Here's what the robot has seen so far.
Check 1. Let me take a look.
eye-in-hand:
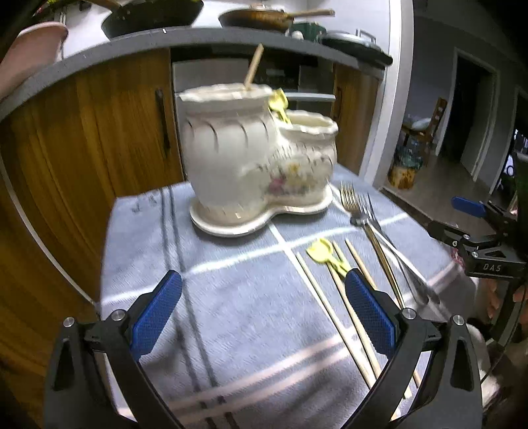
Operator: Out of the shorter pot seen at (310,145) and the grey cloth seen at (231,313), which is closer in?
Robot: The grey cloth.
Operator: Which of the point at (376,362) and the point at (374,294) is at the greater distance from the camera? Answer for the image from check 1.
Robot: The point at (376,362).
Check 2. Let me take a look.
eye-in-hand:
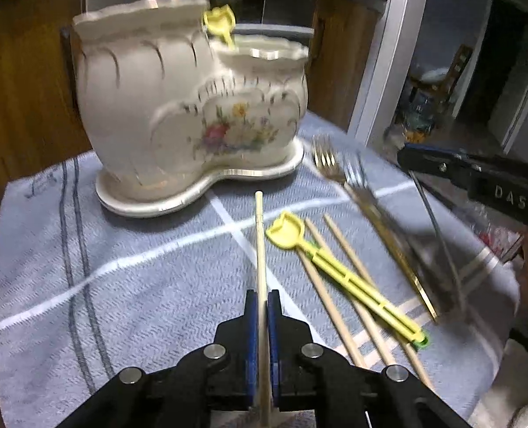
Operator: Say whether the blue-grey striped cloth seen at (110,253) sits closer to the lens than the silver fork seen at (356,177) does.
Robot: Yes.
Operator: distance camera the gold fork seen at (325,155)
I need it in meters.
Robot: Approx. 0.285 metres.
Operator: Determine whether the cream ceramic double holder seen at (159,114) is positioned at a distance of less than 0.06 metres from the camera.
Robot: No.
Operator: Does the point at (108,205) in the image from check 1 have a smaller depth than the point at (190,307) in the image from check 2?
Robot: No.
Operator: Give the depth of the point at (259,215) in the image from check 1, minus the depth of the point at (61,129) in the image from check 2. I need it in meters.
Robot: -0.122 metres.
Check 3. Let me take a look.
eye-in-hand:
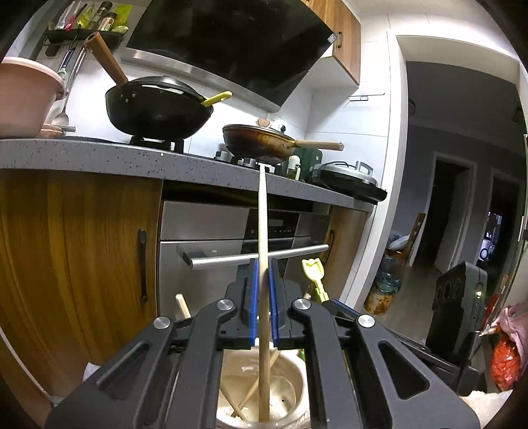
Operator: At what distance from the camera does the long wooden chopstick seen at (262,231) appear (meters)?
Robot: Approx. 0.145 metres.
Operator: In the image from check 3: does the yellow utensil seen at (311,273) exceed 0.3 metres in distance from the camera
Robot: No.
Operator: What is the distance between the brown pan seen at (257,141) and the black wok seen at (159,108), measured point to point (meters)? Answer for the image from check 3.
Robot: Approx. 0.381 metres.
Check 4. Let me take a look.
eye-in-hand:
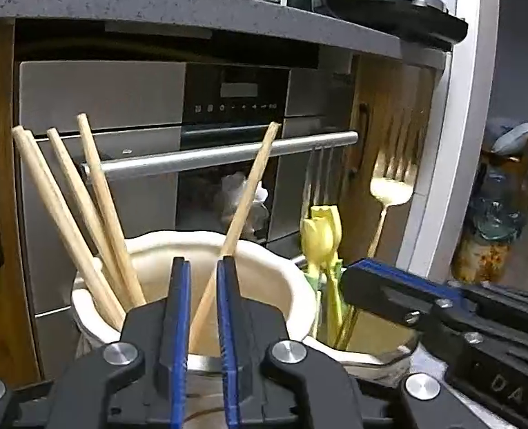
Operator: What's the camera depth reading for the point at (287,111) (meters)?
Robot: Approx. 0.635 metres.
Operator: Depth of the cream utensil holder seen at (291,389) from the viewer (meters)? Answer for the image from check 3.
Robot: Approx. 0.113 metres.
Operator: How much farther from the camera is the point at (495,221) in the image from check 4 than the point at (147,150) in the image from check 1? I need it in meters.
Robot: 1.010 metres.
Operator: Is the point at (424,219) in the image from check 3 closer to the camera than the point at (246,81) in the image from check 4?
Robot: No.
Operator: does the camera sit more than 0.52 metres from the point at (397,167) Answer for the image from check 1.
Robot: Yes.
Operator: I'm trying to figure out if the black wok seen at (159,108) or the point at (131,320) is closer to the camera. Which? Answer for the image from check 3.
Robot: The point at (131,320).
